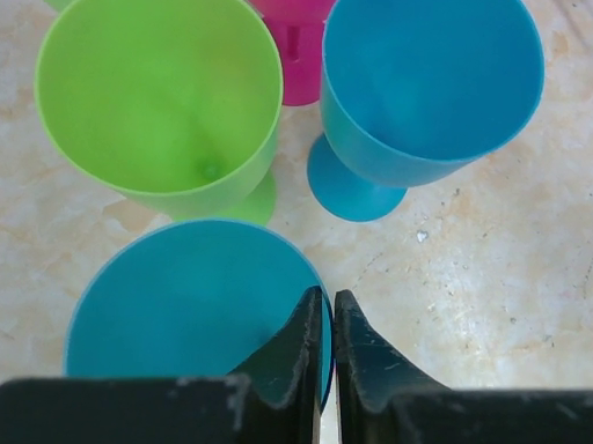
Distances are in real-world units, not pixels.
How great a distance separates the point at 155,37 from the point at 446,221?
22.5cm

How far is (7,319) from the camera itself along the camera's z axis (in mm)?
303

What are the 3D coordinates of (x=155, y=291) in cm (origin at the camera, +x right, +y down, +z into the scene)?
(-4.8, 2.4, 15.6)

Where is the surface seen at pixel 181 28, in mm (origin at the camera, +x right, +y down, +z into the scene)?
(-47, -79, 191)

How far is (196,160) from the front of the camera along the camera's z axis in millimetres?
266

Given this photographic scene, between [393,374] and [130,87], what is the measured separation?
179 millimetres

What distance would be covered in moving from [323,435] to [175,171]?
0.640ft

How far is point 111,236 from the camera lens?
12.38 inches

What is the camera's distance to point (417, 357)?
30.6 cm

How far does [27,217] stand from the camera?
315 millimetres

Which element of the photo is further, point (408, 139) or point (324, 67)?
point (408, 139)

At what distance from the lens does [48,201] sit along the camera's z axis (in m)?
0.317

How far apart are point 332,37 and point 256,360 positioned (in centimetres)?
13.3

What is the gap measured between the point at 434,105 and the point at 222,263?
0.145m

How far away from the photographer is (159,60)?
0.677 ft

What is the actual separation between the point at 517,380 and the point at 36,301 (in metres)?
0.333

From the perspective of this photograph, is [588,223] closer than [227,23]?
No

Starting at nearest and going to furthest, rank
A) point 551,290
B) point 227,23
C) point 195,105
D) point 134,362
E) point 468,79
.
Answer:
point 134,362, point 227,23, point 468,79, point 195,105, point 551,290

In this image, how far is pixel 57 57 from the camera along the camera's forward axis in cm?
16.5

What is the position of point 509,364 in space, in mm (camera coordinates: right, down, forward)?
(151, 102, 307)

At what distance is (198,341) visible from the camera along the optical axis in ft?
0.572

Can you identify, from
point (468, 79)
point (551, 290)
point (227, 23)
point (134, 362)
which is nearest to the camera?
point (134, 362)
